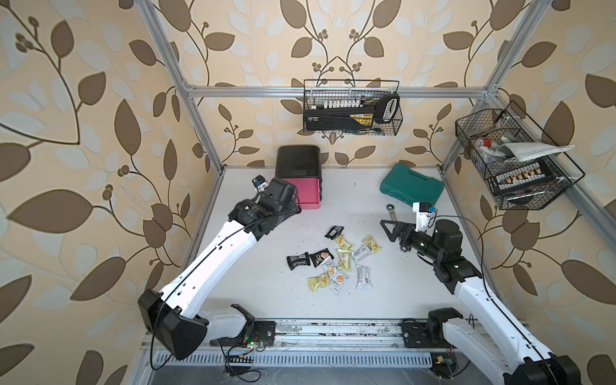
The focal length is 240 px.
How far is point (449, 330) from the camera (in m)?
0.617
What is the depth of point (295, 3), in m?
0.735
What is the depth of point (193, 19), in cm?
77.0
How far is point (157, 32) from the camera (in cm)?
77.0
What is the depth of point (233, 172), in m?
1.227
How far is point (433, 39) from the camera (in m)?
0.804
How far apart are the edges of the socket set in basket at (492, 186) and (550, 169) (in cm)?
13.7
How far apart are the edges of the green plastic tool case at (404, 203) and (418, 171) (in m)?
0.207
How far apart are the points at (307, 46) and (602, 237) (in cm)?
96.5
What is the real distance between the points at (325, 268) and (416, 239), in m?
0.351
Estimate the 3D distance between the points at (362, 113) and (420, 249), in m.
0.485
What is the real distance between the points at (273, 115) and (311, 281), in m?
0.698
